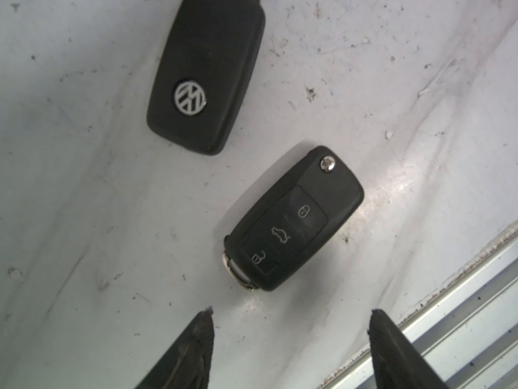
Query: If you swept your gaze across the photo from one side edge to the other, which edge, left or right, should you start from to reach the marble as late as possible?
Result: Left.
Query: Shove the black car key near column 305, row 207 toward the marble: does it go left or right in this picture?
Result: Right.
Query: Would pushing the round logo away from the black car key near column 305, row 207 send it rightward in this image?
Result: No.
